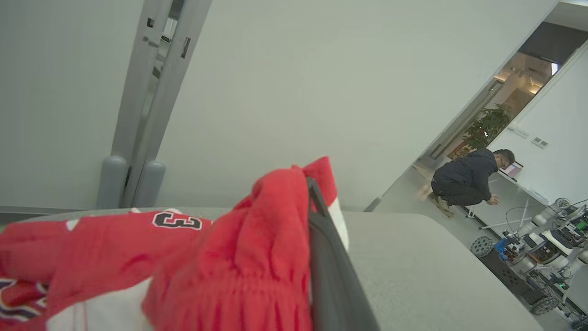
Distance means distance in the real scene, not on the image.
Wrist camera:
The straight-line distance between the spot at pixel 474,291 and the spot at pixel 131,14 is 838 millimetres.
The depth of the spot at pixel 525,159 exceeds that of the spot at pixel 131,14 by 1843 millimetres.
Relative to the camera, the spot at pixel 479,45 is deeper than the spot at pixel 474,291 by 155 millimetres.
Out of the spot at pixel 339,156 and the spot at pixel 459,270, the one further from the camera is the spot at pixel 339,156.
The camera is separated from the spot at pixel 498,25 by 622 millimetres.
